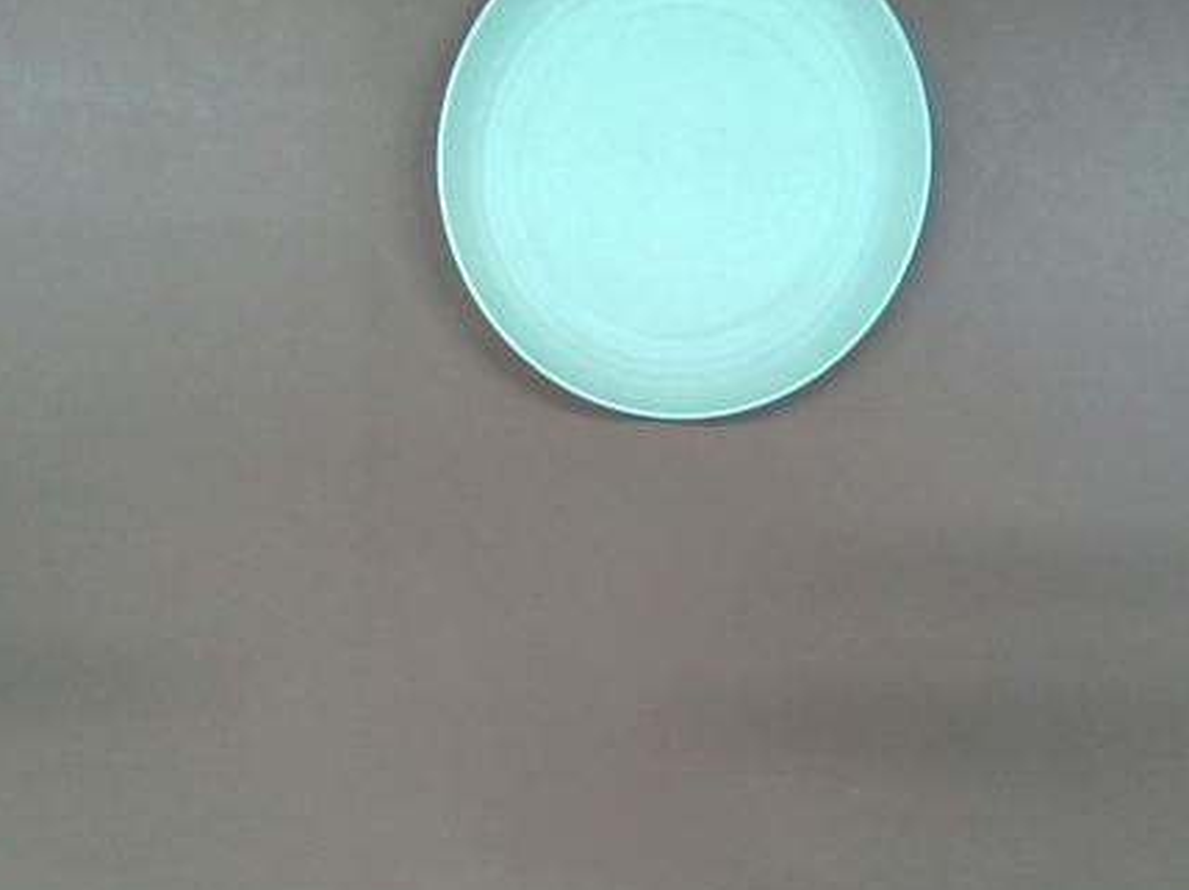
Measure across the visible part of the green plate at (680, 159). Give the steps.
Physical span ≈ 22.9 cm
Edges: (436, 163), (932, 163)
Span in pixels = 932 − 436 = 496 px
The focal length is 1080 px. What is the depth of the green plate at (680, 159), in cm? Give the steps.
Depth = focal length × physical span ÷ span in pixels = 1080 × 22.9 ÷ 496 = 49.9 cm
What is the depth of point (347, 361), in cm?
53.2
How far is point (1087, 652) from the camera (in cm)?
57.7
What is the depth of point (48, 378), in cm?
53.2
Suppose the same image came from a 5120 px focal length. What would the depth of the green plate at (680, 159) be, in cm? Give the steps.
Depth = focal length × physical span ÷ span in pixels = 5120 × 22.9 ÷ 496 = 236.4 cm
